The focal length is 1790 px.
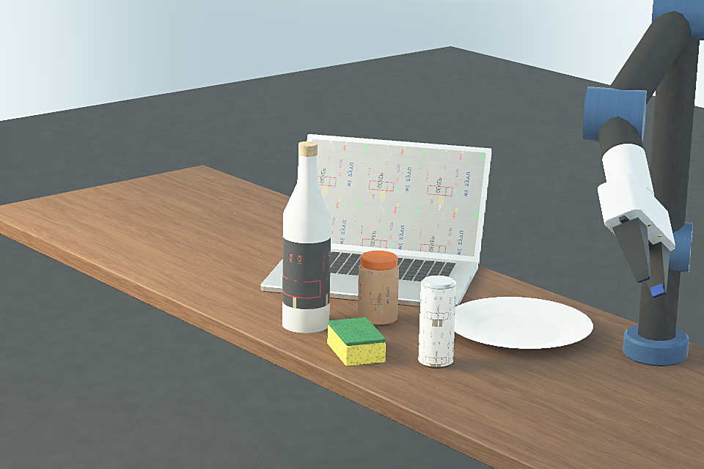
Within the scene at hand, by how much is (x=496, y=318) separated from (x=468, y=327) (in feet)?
0.257

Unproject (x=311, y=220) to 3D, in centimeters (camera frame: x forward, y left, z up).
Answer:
(279.5, 6.3, 2.1)

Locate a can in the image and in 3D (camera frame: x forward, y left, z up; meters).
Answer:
(437, 322), at (2.691, -0.128, -0.132)

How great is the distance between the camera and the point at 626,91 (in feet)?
8.263

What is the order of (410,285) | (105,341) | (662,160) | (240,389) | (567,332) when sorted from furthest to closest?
(105,341) → (240,389) → (410,285) → (567,332) → (662,160)

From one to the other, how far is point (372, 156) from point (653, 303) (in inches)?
27.56

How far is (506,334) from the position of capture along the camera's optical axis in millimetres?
2851

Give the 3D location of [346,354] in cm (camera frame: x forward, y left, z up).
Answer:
(271.2, 0.8, -18.1)

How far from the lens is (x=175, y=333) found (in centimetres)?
527.7

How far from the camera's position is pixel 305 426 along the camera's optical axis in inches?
183.57

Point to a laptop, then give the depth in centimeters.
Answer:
(400, 211), 320.9 centimeters

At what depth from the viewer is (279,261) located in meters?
3.182

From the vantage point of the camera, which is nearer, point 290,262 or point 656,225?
point 656,225

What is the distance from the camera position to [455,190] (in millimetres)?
3196

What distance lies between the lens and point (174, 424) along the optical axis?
183.25 inches

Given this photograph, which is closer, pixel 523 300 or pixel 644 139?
pixel 523 300

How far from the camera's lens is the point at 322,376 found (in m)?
2.711

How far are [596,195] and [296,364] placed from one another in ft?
13.529

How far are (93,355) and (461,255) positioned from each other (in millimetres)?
2165
